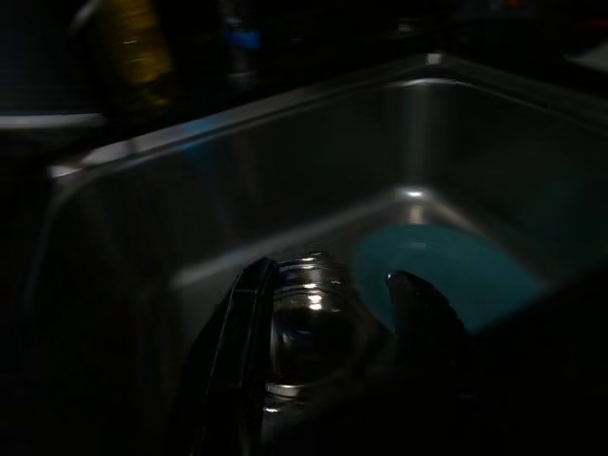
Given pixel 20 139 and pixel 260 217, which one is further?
pixel 260 217

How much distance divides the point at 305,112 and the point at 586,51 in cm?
30.3

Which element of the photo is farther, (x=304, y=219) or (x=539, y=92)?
(x=304, y=219)

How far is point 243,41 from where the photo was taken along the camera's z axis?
1.423 feet

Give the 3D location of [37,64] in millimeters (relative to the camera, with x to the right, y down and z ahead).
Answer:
(-261, -155, 367)

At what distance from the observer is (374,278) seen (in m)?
0.455

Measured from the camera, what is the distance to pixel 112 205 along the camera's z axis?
1.382 ft

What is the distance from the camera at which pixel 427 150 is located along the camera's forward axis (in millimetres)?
539

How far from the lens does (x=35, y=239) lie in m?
0.329

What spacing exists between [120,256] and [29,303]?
15.8 centimetres

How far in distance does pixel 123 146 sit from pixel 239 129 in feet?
0.433

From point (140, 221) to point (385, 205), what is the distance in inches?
13.24

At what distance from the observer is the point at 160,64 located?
0.464 metres

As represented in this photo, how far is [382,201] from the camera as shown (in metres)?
0.573

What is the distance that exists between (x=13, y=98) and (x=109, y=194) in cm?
12.0

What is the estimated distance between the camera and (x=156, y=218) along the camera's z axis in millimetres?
459

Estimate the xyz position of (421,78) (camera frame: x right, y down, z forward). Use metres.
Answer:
(0.147, -0.190, 0.495)

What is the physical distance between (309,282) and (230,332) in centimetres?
38.1

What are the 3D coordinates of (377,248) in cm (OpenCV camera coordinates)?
(8.7, 2.9, 48.2)

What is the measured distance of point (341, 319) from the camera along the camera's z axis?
0.443 m

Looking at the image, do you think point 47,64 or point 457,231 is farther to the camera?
point 457,231
